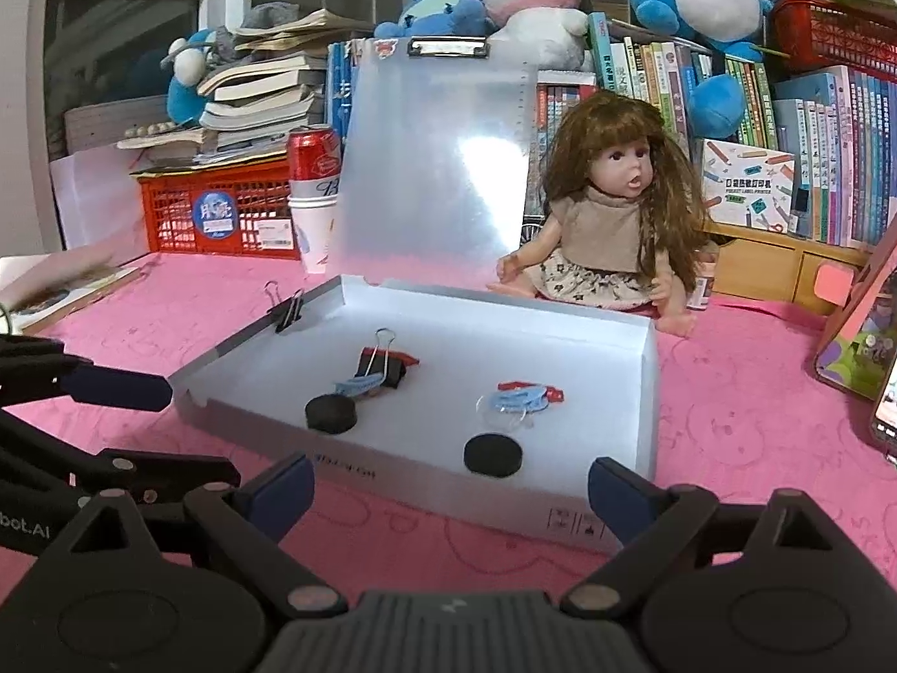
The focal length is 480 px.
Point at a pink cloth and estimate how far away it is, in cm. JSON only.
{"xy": [749, 427], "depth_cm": 29.6}
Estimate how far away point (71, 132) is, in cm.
54.0
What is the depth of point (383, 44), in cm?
51.3
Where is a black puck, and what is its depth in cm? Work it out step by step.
Location: (494, 456)
Edges: (465, 449), (522, 460)
Size in the image = sqrt((522 - 465)^2 + (460 - 449)^2) = 58 px
Actual size: about 3.4 cm
Distance = focal length * actual size / size in the image = 480 * 3.4 / 58 = 28.1 cm
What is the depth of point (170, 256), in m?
0.690
